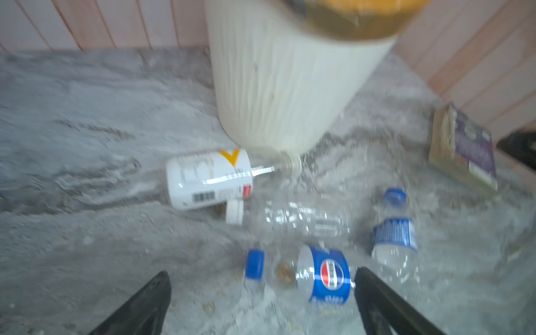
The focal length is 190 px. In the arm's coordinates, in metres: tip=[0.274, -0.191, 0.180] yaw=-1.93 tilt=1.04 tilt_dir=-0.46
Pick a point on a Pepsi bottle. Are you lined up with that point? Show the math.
Pepsi bottle: at (324, 272)
Spot straight below the gripper: (238, 294)
Error right in the image ~ 0.088 m
Error up in the image ~ 0.017 m
Image right, in the arm's axes = (cos(yaw), sin(yaw)) = (cos(-1.93), sin(-1.93)) = (-0.352, -0.936)
Image up, in the arm's axes = (-sin(yaw), cos(yaw)) = (0.936, -0.352)
Move = error right * image right + error up * image up = 0.088 * (-0.352, -0.936) + 0.017 * (0.936, -0.352) = (-0.015, -0.088) m
New position = tip + move = (0.274, -0.191) + (-0.015, -0.088) = (0.259, -0.279) m
Distance to move = sqrt((-0.015)**2 + (-0.088)**2) = 0.089 m
Lined up (within 0.02 m)? 0.089 >= 0.02, so no
